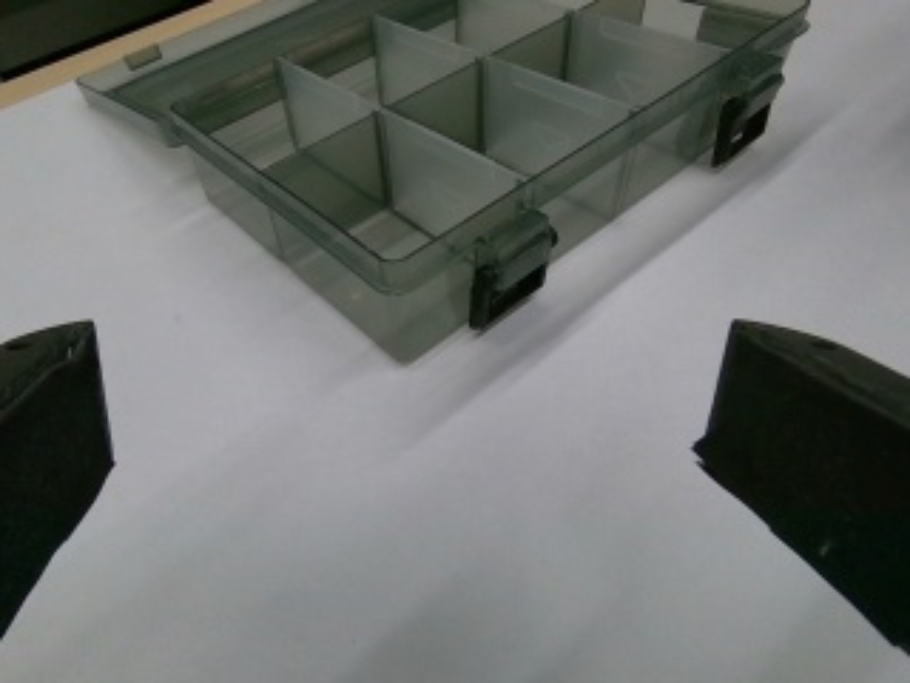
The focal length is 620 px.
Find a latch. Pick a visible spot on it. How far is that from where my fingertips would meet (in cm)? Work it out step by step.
Where the fingertips would meet: pixel (418, 352), depth ≈ 11.2 cm
Latch: pixel (516, 251), depth ≈ 16.7 cm
Ahead = object depth − fingertip depth = 16.7 − 11.2 = 5.5 cm
Right of the fingertips ≈ 3.1 cm
Down from the fingertips ≈ -2.6 cm
Total distance = √(ahead² + right² + down²) = √(5.5² + 3.1² + (-2.6)²) = 6.8 cm
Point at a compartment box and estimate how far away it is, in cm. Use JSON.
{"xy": [425, 135], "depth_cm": 19.3}
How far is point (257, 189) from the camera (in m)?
0.192
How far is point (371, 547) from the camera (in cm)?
14.8
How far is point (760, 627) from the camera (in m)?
0.126
